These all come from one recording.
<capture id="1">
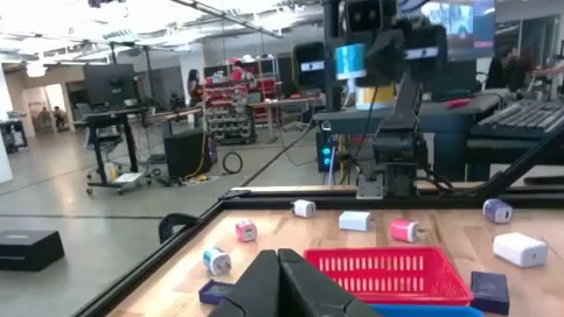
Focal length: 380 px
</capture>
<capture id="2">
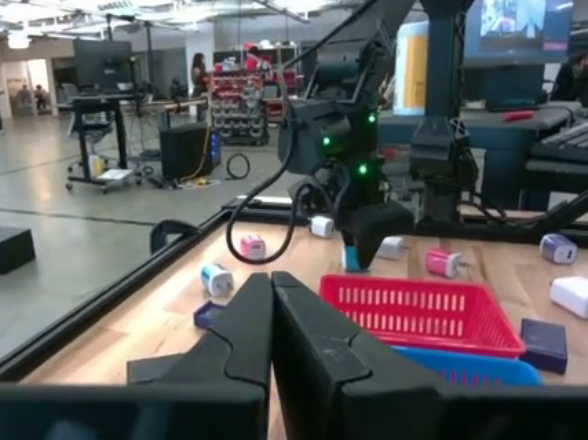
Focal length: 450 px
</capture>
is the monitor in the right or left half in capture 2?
Left

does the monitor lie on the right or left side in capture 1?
Left

